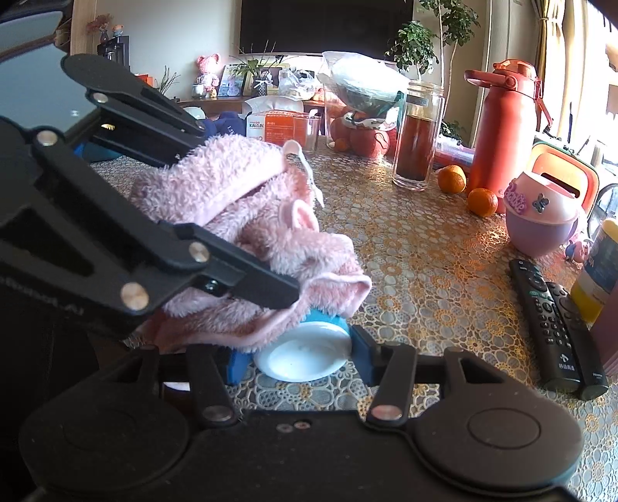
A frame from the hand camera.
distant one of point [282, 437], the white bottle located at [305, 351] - the white bottle located at [305, 351]
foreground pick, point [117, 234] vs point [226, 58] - point [117, 234]
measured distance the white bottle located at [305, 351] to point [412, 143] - 15.2 inches
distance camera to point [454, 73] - 51.5 inches
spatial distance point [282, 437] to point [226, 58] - 94.9 inches
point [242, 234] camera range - 4.3 inches
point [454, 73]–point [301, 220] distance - 74.9 inches
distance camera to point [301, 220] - 4.6 inches
